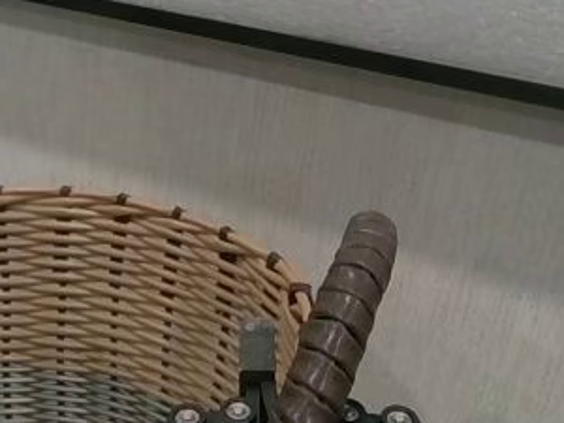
Is pixel (x=448, y=301) or pixel (x=542, y=89) the nearer one? pixel (x=542, y=89)
For pixel (x=109, y=160) and pixel (x=219, y=32), which is farther from the camera? pixel (x=109, y=160)
Estimate depth: pixel (x=170, y=66). (Unit: centimetres) No need to be exact. Number only. 48
29cm — is pixel (x=544, y=393) closer than that to the camera? (Y/N) N.
Any idea how far pixel (x=219, y=32) is from pixel (x=170, y=66) (centimetres)? No need to be exact. Number only. 6
For this image, is pixel (x=403, y=247) less than 90cm away from the camera? (Y/N) Y.
